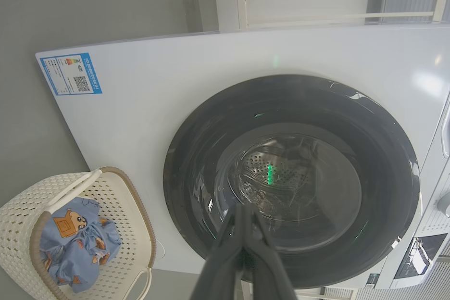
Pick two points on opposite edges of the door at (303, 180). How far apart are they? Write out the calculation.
Physical size ≈ 43.6 cm
Edges: (173, 138), (412, 216)
Size in the image = √((412 − 173)² + (216 − 138)²) = 251 px
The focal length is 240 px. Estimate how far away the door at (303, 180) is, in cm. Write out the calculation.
Distance from the camera = focal length × physical size ÷ size in the image = 240 × 43.6 ÷ 251 = 41.7 cm
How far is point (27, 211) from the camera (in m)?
0.33
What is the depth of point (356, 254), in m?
0.47
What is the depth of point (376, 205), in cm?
42.6
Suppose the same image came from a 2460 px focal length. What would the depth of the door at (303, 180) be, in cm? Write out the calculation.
Distance from the camera = focal length × physical size ÷ size in the image = 2460 × 43.6 ÷ 251 = 427.3 cm
